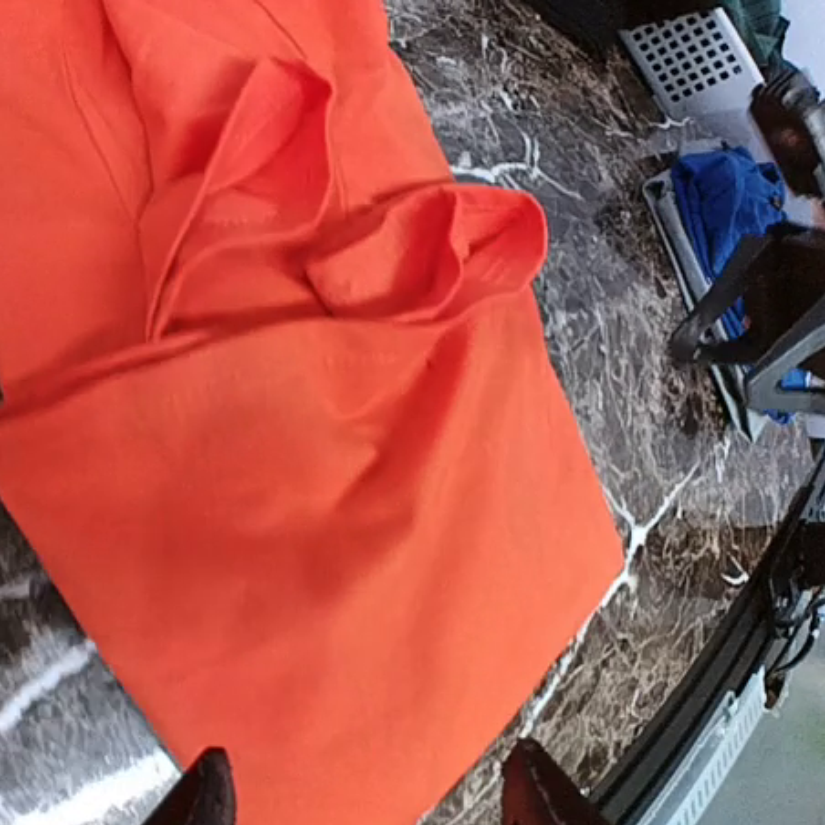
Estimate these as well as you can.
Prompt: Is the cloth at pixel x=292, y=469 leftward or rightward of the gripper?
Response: left

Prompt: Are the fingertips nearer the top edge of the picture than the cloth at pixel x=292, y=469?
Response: no

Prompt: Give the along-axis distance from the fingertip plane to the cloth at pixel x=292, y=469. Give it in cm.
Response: 10.7

